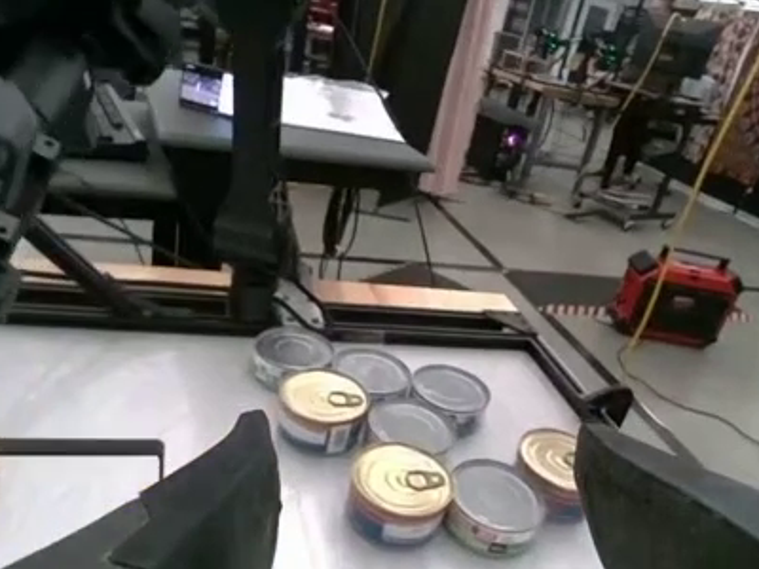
Considering the gripper fingers open to 36 millimeters, is the tin seen at (494, 516) too wide to fit between them? Yes or no?
yes
With the gripper fingers opening to 190 millimeters, is the gold lid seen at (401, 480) too wide to fit between them? Yes or no?
no
Work out the camera-relative left/right, up/down and forward/back move that takes the tin seen at (494, 516) to the spot where the gold lid seen at (401, 480) is. (in millimeters)
75 millimeters left, 29 millimeters up, 4 millimeters forward
